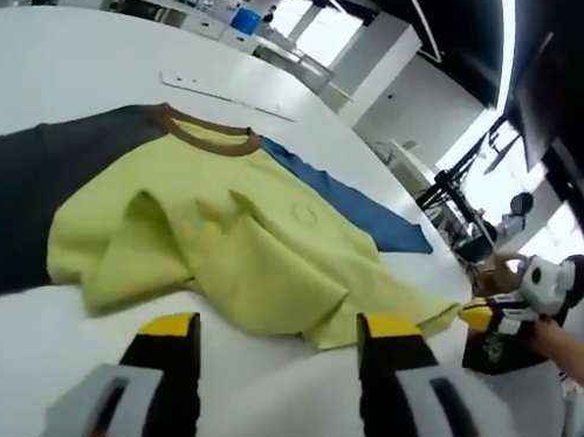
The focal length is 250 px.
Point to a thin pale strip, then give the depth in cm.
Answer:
(231, 97), 38.4 cm

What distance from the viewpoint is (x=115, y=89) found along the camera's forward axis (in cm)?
21.1

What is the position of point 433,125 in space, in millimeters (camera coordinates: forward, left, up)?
(4050, -2832, 1802)

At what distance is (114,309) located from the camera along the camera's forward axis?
0.097 meters

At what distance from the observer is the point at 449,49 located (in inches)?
116.82

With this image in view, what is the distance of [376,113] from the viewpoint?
472.9 centimetres

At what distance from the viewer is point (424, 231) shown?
58.3 centimetres

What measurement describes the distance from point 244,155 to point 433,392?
0.892 ft

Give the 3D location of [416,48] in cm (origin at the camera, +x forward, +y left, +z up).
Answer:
(342.2, -243.3, 319.4)

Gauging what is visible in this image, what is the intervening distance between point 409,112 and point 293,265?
5277 millimetres

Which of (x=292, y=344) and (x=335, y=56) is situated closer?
(x=292, y=344)

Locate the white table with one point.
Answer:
(32, 78)

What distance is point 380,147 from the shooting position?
10.146ft

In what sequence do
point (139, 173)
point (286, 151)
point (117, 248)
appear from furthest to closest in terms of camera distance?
point (286, 151) > point (139, 173) > point (117, 248)

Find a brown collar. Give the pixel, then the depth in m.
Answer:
(207, 134), 0.257 m

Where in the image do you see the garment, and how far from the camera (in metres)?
(231,242), 0.154 metres

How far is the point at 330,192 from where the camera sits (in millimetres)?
352

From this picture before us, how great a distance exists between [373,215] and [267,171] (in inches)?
8.30

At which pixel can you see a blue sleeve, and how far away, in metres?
(354, 201), 0.387 metres

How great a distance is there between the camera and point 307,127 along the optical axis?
522mm

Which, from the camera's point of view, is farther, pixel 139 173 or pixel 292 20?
pixel 292 20

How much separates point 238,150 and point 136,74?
20.8 centimetres
